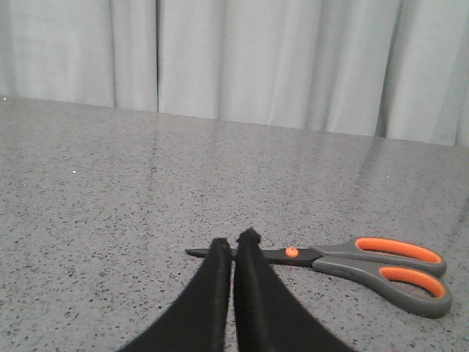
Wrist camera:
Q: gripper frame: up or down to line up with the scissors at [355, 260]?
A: down
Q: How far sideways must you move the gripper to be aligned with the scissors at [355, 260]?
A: right 0.094 meters
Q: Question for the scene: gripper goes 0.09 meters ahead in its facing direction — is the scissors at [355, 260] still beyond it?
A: yes
